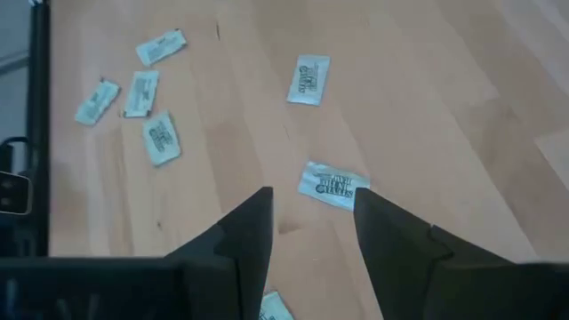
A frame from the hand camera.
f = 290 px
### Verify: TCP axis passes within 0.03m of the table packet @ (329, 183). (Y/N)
N

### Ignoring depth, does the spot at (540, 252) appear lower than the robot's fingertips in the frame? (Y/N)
Y.

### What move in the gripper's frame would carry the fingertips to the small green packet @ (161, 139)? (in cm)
Go 14.3cm to the left, 3.2cm down and 20.1cm forward.

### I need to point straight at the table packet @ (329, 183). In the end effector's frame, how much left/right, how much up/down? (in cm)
To line the gripper up with the table packet @ (329, 183) in its own frame, it should move 3.0cm to the right and 5.8cm down.

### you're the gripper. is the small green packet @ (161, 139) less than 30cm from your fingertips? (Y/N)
Y

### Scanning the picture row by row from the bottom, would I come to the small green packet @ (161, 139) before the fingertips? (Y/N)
N.

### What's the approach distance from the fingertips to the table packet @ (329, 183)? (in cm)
14.6cm more.

